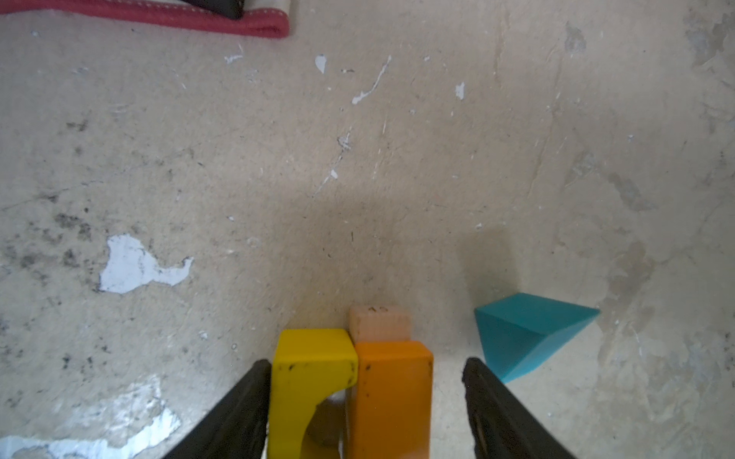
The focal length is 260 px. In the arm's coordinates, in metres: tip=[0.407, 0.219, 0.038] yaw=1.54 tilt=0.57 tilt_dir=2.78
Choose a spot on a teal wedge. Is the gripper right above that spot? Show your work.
Teal wedge: pixel (525, 334)
Spot straight below the gripper: (363, 375)
Gap right in the image ≈ 0.065 m
Gap up in the image ≈ 0.011 m
Image right, in the arm's axes = (cos(yaw), sin(yaw)) = (cos(1.54), sin(1.54)) = (0.031, 1.000)
Image up, in the arm's axes = (-sin(yaw), cos(yaw)) = (-1.000, 0.031)
Move = gap right × image right + gap up × image up = 0.065 × (0.031, 1.000) + 0.011 × (-1.000, 0.031) = (-0.009, 0.065) m
Target = tip + move = (0.407, 0.219) + (-0.009, 0.065) = (0.398, 0.284) m
Length of the move = √((-0.009)² + 0.065²) = 0.066 m
Lined up (within 0.02 m)? 0.066 ≥ 0.02, so no
